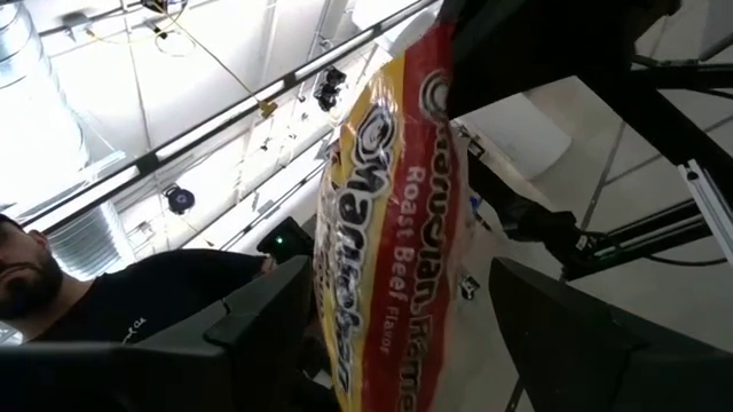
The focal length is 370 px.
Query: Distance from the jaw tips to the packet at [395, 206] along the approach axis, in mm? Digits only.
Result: 6
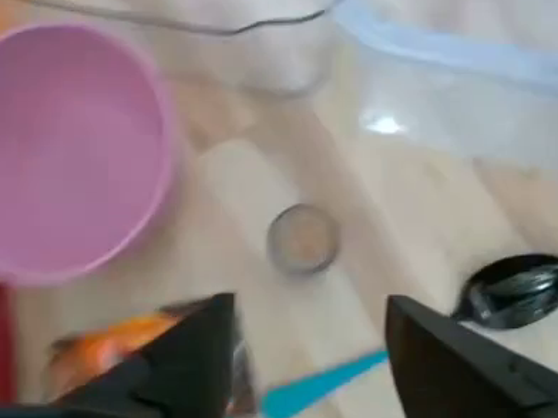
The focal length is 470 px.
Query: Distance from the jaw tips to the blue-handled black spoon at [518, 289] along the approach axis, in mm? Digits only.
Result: 151
